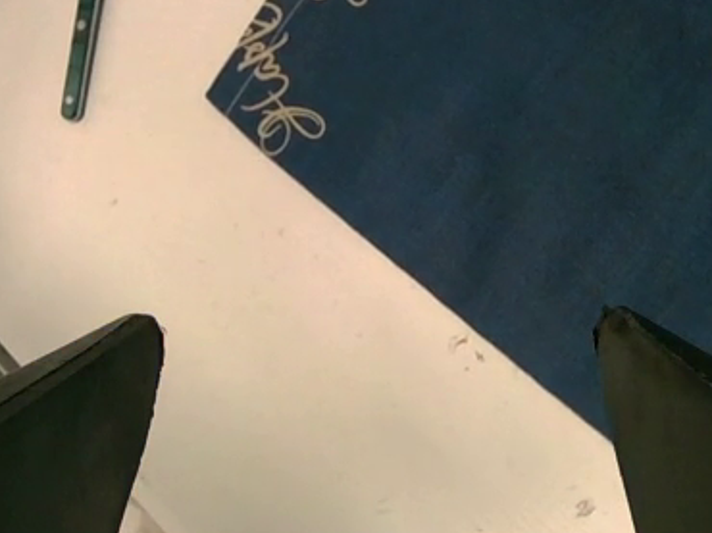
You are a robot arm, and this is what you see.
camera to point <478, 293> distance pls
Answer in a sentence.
The range from the camera to point <478, 293> is 34.8 centimetres.
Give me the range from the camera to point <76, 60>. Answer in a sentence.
Seen from the camera, point <76, 60> lies at a depth of 45.8 centimetres.
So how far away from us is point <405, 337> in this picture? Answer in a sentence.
The distance from the camera to point <405, 337> is 36.4 centimetres.
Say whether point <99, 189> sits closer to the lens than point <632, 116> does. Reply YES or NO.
NO
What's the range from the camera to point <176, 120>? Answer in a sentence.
Judging by eye, point <176, 120> is 43.2 centimetres from the camera.
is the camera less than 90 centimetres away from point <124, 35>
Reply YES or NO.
YES
